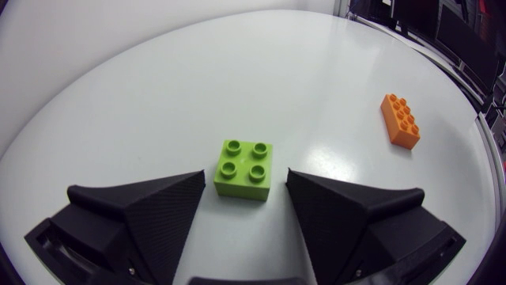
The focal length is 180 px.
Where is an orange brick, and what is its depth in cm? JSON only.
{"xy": [398, 106], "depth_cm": 14.0}
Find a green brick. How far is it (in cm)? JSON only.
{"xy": [241, 182], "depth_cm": 9.6}
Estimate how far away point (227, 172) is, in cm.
9.7
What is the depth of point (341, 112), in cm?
16.3
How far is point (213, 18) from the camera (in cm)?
51.6
